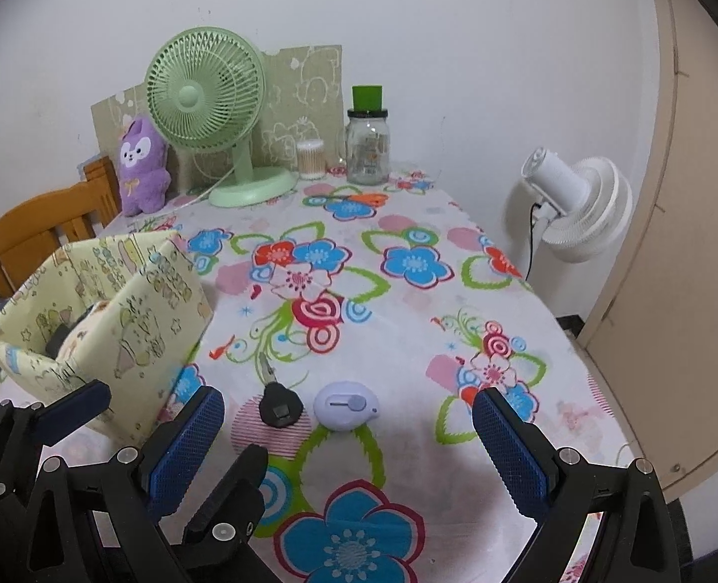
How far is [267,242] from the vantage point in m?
0.389

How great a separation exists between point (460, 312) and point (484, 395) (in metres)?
0.187

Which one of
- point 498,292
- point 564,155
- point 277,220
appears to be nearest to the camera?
point 498,292

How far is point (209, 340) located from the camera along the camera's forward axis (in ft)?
0.842

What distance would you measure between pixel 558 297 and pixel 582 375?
102.5 centimetres

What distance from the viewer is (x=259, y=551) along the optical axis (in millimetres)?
124

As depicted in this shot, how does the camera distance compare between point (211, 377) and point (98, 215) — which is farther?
point (98, 215)

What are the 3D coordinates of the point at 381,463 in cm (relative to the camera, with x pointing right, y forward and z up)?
(1.5, 17.3, -10.9)

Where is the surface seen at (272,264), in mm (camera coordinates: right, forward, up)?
(-98, 339, 31)

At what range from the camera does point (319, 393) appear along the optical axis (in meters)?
0.209

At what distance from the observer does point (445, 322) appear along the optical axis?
0.892ft

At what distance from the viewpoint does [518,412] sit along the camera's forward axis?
0.640 feet

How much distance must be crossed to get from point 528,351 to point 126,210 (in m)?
0.739

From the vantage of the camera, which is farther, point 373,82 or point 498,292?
point 373,82

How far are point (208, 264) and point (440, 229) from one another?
31.0 centimetres

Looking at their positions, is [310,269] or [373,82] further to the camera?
[373,82]

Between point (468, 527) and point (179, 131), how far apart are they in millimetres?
573

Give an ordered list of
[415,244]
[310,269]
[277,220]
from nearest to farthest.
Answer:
[310,269] < [415,244] < [277,220]

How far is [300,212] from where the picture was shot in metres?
0.458

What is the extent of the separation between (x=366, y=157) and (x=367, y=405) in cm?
44.3

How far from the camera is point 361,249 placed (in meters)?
0.369

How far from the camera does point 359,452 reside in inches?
7.11

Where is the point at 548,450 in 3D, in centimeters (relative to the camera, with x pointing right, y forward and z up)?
(5.4, 6.6, -4.4)
